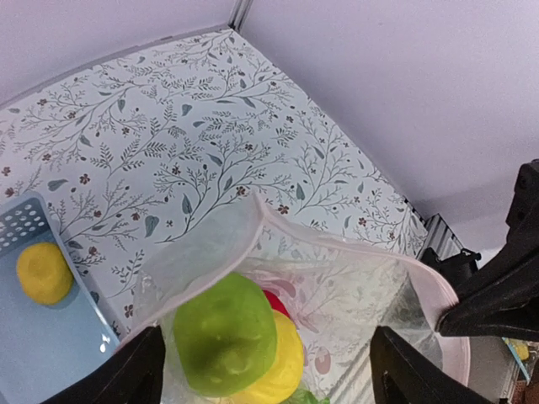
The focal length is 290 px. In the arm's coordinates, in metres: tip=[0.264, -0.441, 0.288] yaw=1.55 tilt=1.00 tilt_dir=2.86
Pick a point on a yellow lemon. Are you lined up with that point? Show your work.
Yellow lemon: pixel (45, 277)
Spot straight below the gripper: (184, 338)
Gap right in the image ~ -0.172 m
Gap up in the image ~ 0.041 m
Image right, in the arm's axes = (cos(yaw), sin(yaw)) = (cos(1.55), sin(1.55)) = (0.021, 1.000)
Image up, in the arm's axes = (-sin(yaw), cos(yaw)) = (-1.000, 0.021)
Move = gap right * image right + gap up * image up = -0.172 * (0.021, 1.000) + 0.041 * (-1.000, 0.021) = (-0.045, -0.171) m
Target = tip + move = (0.264, -0.441) + (-0.045, -0.171) = (0.219, -0.612) m
Length of the move = sqrt((-0.045)**2 + (-0.171)**2) = 0.177 m
Lined up (within 0.02 m)? 0.177 >= 0.02, so no
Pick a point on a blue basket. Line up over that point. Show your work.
Blue basket: pixel (55, 344)
Spot straight below the gripper: (184, 338)
Gap right in the image ~ -0.167 m
Gap up in the image ~ -0.034 m
Image right, in the arm's axes = (cos(yaw), sin(yaw)) = (cos(1.55), sin(1.55)) = (0.021, 1.000)
Image up, in the arm's axes = (-sin(yaw), cos(yaw)) = (-1.000, 0.021)
Move = gap right * image right + gap up * image up = -0.167 * (0.021, 1.000) + (-0.034) * (-1.000, 0.021) = (0.030, -0.168) m
Target = tip + move = (0.264, -0.441) + (0.030, -0.168) = (0.294, -0.609) m
Length of the move = sqrt(0.030**2 + (-0.168)**2) = 0.171 m
Lined up before moving (within 0.02 m)? 0.171 >= 0.02, so no
